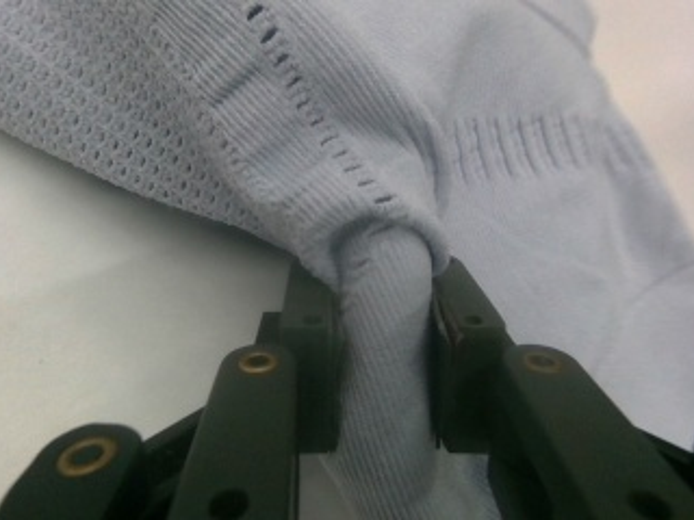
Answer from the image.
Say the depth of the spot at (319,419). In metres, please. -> 0.08 metres.
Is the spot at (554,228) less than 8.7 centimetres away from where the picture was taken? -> No.
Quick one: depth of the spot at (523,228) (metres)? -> 0.16 metres.
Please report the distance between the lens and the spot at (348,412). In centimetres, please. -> 9 centimetres.
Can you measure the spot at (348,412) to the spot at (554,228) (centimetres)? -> 12 centimetres.
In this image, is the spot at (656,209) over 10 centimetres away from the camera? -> Yes.
